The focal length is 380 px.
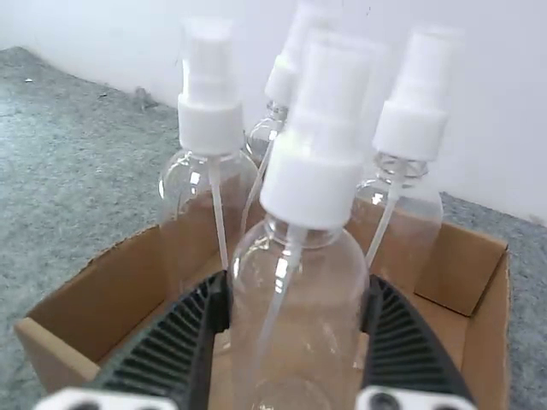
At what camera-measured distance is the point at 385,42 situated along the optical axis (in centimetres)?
30.9

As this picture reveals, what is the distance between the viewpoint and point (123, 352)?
3.45 inches

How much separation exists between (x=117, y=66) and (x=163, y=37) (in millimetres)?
90

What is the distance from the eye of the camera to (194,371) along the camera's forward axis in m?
0.09

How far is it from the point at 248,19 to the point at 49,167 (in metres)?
0.22

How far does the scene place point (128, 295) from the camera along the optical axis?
204 millimetres

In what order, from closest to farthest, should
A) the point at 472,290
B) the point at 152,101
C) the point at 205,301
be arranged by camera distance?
the point at 205,301
the point at 472,290
the point at 152,101

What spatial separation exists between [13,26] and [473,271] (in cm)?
63.3

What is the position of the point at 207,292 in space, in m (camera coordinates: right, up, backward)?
(-0.022, -0.026, -0.115)

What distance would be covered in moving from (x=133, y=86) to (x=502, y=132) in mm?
396

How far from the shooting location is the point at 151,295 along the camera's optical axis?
0.22 meters

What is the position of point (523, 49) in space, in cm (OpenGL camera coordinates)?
(17.0, 11.0, -27.0)

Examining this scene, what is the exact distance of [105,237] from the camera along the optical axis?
275 millimetres

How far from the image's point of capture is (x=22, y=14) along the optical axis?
0.51 meters

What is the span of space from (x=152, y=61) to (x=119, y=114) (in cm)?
7.0

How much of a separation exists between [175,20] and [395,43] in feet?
0.73

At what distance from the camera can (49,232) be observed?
0.27m

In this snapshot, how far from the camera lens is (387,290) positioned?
0.12 m

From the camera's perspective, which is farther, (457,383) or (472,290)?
(472,290)

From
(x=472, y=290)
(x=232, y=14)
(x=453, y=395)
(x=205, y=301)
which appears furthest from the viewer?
(x=232, y=14)

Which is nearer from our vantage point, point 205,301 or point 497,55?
point 205,301

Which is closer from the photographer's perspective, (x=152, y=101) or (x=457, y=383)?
(x=457, y=383)

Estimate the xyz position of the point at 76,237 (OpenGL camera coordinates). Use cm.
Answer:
(-14.3, -2.2, -27.1)
